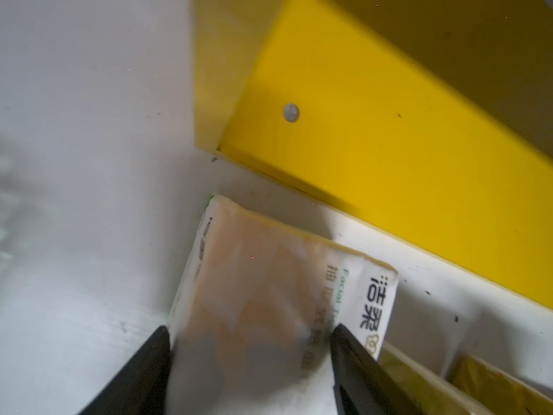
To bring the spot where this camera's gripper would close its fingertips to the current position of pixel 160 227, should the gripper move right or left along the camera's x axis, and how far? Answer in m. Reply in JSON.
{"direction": "left", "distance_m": 0.054}

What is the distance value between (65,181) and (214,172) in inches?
2.93

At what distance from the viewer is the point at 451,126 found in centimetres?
17.1

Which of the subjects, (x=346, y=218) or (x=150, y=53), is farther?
(x=346, y=218)

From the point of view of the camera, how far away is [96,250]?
113 millimetres

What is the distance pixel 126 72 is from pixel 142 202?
6.4cm

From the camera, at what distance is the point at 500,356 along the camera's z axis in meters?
0.22

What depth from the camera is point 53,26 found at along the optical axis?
0.329 feet

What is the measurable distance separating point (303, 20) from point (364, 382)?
0.517ft

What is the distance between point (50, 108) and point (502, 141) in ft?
0.94

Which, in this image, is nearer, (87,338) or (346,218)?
(87,338)

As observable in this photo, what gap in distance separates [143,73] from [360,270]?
13.8 cm

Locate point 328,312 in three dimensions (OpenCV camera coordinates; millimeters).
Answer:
(19, 38, 94)

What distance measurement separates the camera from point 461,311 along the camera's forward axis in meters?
0.20

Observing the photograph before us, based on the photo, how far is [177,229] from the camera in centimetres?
12.6

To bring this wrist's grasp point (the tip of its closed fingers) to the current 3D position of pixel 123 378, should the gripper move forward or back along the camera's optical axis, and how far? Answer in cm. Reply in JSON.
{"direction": "back", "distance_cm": 3.1}

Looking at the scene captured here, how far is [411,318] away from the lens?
18.4 cm

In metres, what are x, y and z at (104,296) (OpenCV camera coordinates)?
(-0.092, 0.045, 0.116)

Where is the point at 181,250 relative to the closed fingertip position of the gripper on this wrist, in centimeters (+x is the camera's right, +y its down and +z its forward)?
(-4.4, -2.6, 3.1)

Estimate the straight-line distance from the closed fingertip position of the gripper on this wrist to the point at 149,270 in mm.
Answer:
68

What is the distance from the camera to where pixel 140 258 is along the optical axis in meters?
0.12

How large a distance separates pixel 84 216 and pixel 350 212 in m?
0.15

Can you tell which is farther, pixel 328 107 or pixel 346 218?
pixel 346 218

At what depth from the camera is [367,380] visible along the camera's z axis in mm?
73

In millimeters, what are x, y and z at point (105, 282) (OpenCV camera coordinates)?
(-91, 37, 115)
